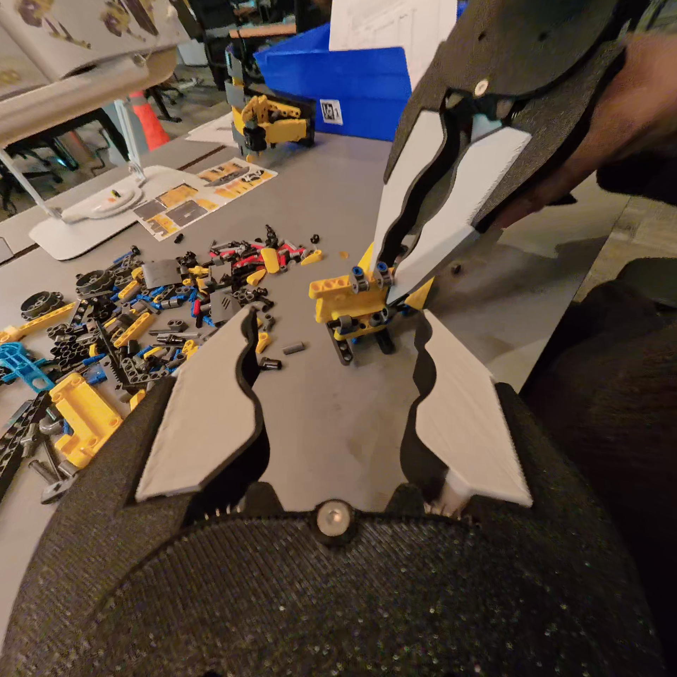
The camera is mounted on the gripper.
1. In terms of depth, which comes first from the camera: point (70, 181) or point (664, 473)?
From the camera's viewpoint, the closer of point (70, 181) and point (664, 473) is point (664, 473).
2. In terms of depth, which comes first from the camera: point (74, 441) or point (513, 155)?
From the camera's viewpoint, the closer of point (74, 441) and point (513, 155) is point (513, 155).
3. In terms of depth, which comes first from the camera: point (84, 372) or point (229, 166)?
From the camera's viewpoint, the closer of point (84, 372) and point (229, 166) is point (84, 372).
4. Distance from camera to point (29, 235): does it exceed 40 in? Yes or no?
No
